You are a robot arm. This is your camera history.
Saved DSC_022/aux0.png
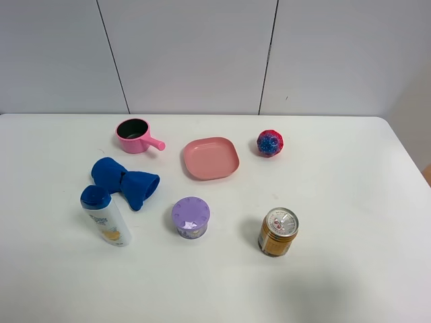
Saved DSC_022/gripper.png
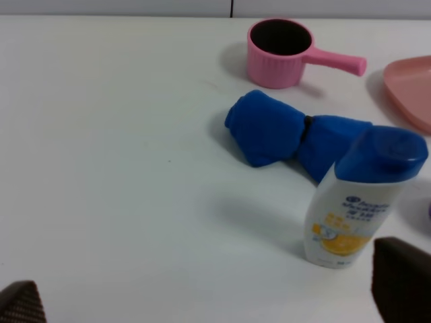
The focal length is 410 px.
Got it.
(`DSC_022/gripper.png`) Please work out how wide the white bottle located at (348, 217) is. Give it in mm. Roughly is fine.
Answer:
55 millimeters
